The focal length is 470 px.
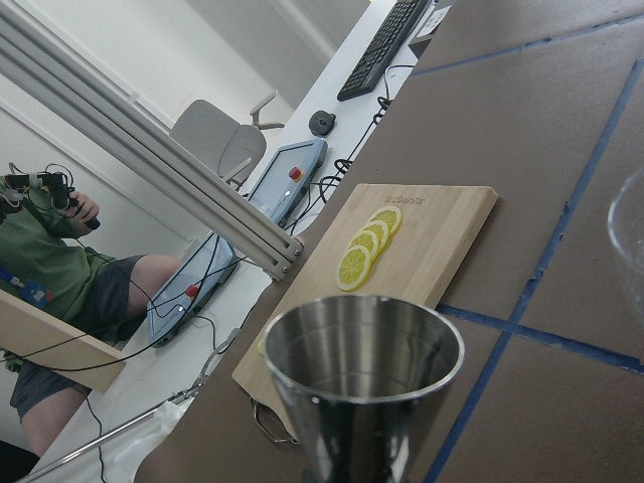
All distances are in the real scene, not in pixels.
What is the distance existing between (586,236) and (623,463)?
194mm

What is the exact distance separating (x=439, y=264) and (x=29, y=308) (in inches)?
39.97

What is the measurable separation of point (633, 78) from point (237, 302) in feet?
2.50

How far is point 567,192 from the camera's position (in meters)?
0.46

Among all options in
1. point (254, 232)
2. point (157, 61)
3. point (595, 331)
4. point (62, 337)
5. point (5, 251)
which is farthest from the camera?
point (157, 61)

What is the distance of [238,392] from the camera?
604mm

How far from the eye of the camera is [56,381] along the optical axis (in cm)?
131.8

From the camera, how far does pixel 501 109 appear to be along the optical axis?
0.62 m

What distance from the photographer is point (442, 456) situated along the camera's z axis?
37.3 centimetres

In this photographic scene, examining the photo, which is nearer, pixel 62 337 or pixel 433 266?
pixel 433 266

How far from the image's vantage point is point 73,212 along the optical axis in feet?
4.31

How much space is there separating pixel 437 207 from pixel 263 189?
2.417 feet

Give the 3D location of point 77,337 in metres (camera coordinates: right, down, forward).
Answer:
(-0.594, 0.227, 1.135)

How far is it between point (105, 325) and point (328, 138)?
2.864 feet

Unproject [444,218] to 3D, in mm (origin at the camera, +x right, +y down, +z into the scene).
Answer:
(137, -29, 528)

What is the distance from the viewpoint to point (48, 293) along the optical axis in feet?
4.61

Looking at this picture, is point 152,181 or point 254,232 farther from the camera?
point 254,232

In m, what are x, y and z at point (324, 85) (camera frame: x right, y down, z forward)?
(0.006, -0.522, 1.536)

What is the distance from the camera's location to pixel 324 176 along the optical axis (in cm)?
107.6

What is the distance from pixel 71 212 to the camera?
4.292ft

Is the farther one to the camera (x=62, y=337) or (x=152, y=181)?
(x=62, y=337)

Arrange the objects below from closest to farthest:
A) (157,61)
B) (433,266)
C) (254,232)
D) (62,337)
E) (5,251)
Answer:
(433,266) → (254,232) → (62,337) → (5,251) → (157,61)

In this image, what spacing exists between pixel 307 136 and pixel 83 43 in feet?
5.13
